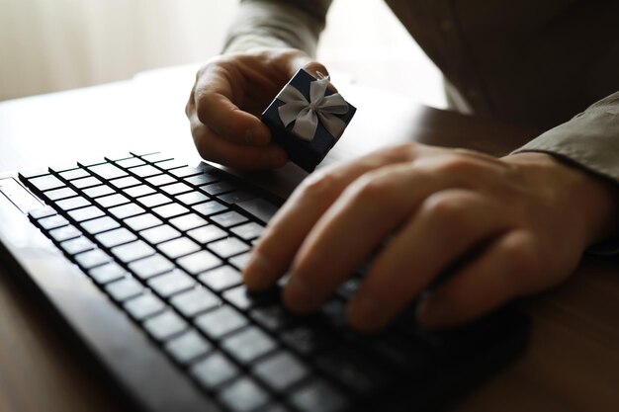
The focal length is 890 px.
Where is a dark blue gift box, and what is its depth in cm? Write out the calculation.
Position in the image: (296, 142)
Endpoints: (293, 76), (311, 170)
Apparent size = √((311 - 293)² + (170 - 76)²) = 96 px
Actual size ≈ 5.4 cm
Distance from the camera = focal length × actual size / apparent size = 890 × 5.4 / 96 = 50.1 cm
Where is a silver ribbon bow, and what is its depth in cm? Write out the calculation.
Position in the image: (312, 110)
Endpoints: (277, 98), (347, 112)
Apparent size = √((347 - 277)² + (112 - 98)²) = 71 px
Actual size ≈ 4.0 cm
Distance from the camera = focal length × actual size / apparent size = 890 × 4.0 / 71 = 50.1 cm
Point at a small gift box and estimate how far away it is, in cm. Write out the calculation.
Position in the image: (308, 119)
Endpoints: (303, 167), (311, 76)
Apparent size = √((311 - 303)² + (167 - 76)²) = 91 px
Actual size ≈ 5.2 cm
Distance from the camera = focal length × actual size / apparent size = 890 × 5.2 / 91 = 50.9 cm
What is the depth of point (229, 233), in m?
0.43
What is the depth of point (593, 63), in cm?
70.5
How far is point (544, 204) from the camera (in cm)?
40.9
